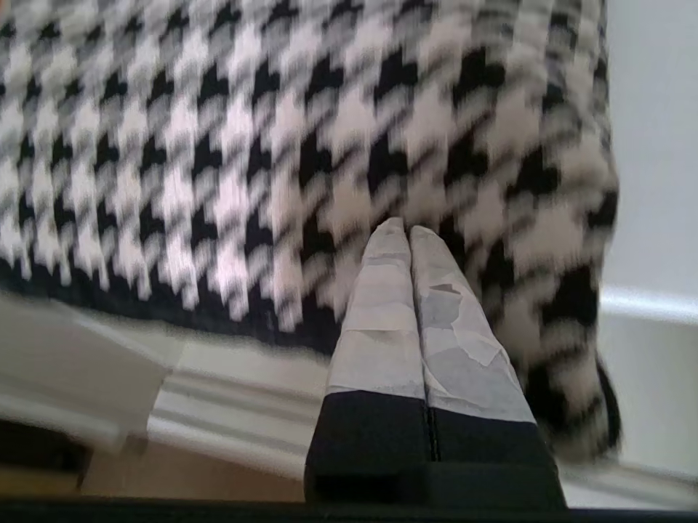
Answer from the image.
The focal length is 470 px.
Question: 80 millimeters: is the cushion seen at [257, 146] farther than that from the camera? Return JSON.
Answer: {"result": true}

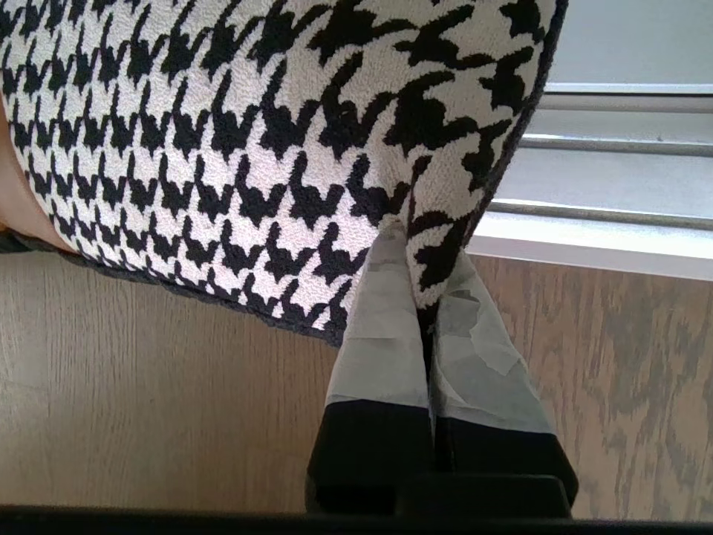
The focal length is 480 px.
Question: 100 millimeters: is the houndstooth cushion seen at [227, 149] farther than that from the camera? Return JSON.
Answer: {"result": true}

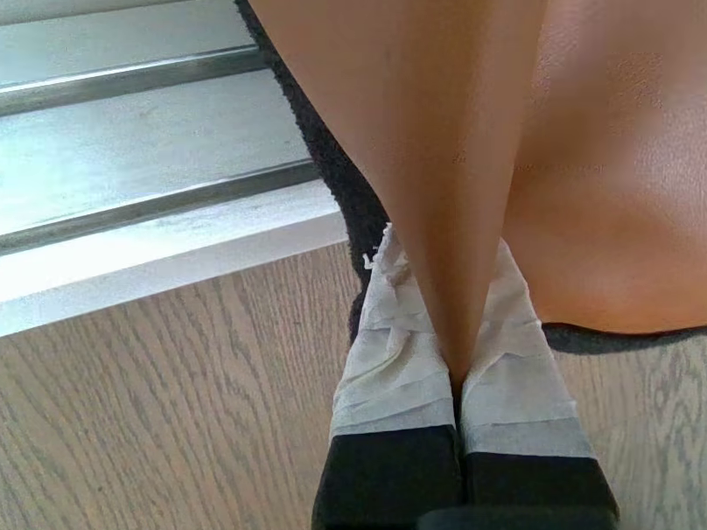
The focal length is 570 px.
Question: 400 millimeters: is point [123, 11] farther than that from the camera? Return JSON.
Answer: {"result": false}

